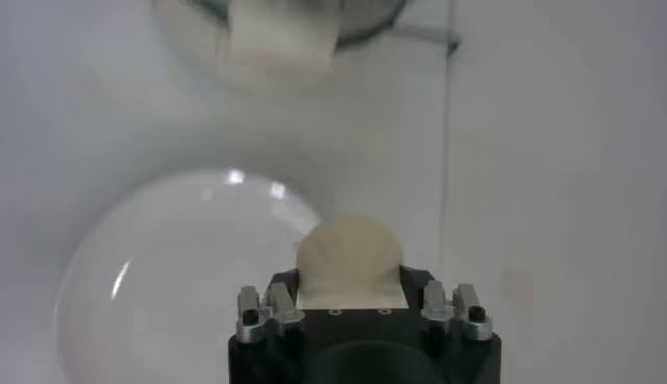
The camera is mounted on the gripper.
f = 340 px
deeper object, point (223, 88) vs point (68, 156)	point (223, 88)
front-most of point (482, 123), point (147, 328)	point (147, 328)
depth of point (190, 20) (inches)	16.4
distance from point (482, 123) to point (190, 20) (inches)	18.4
Euclidean point (147, 328)–point (68, 156) (inches)	8.1
distance from camera to point (222, 262) (inches)	16.4
